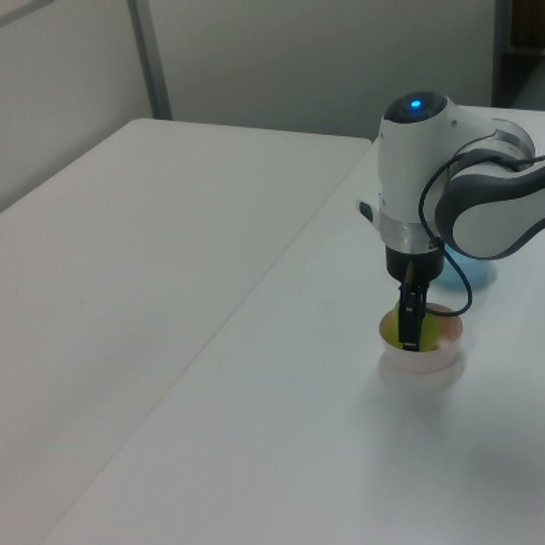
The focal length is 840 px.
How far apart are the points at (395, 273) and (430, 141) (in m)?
0.199
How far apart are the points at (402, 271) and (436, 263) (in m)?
0.044
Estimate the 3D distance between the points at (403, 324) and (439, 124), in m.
0.267
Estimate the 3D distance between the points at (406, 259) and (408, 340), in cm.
11.3
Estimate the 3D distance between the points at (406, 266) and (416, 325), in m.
0.077
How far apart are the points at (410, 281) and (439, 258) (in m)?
0.046
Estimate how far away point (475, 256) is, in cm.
88.9
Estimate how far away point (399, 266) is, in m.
1.038
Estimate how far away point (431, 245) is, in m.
1.004
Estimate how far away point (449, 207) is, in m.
0.867
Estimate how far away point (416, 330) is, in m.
1.063
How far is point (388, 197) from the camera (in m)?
0.973
